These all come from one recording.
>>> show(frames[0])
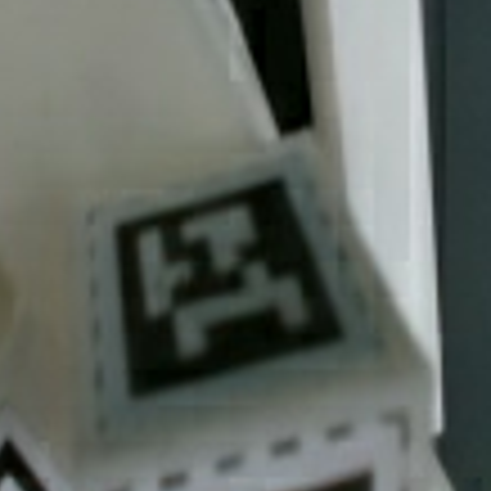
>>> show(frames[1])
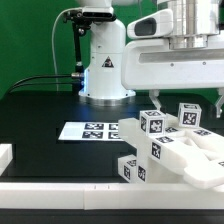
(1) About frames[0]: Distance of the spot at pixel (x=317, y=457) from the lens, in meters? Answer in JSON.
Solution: {"value_m": 0.062}
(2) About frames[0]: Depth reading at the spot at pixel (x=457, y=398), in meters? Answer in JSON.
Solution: {"value_m": 0.231}
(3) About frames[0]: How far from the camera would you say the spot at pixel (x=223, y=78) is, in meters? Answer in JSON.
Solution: {"value_m": 0.086}
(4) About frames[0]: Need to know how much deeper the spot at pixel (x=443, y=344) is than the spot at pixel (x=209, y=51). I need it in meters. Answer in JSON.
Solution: {"value_m": 0.140}
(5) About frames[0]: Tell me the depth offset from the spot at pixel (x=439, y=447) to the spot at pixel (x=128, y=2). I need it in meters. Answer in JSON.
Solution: {"value_m": -0.154}
